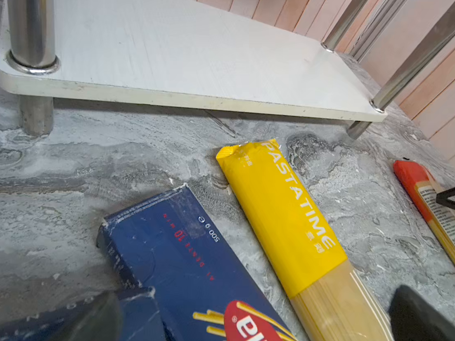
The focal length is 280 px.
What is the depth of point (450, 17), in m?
0.38
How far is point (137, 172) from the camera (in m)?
0.26
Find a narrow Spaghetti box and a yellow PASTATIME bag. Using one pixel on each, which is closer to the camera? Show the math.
Narrow Spaghetti box: at (167, 249), depth ≈ 18.8 cm
Yellow PASTATIME bag: at (304, 251), depth ≈ 25.4 cm
Comparison: 18.8 < 25.4
Closer to the camera: narrow Spaghetti box
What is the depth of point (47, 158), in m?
0.23
